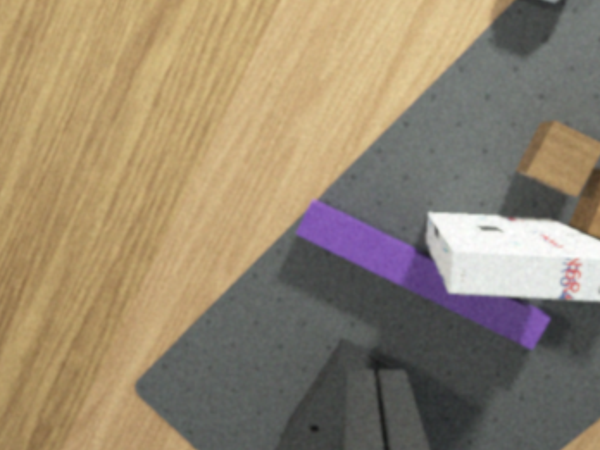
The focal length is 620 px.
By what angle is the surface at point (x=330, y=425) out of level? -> ~0 deg
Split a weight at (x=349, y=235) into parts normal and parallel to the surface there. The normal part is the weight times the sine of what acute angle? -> ~90 deg
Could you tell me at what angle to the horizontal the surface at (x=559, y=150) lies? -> ~0 deg
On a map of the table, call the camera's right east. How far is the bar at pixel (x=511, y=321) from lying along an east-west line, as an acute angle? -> ~25 deg
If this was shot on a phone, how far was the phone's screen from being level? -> ~10 deg
